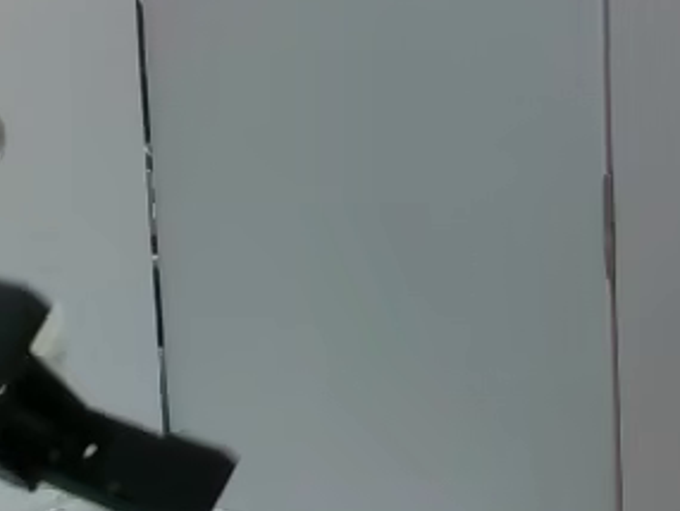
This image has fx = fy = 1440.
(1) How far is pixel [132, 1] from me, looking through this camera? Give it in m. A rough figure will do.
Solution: Approximately 0.98 meters.
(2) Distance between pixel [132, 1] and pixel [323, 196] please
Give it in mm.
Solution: About 233 millimeters apart.
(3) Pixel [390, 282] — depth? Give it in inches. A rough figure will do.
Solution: Pixel [390, 282] sits about 31 inches away.
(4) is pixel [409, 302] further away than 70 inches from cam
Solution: no
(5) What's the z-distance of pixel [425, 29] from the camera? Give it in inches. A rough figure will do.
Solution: It's roughly 30 inches from the lens.
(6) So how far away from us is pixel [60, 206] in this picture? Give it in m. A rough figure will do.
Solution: 0.95 meters from the camera.
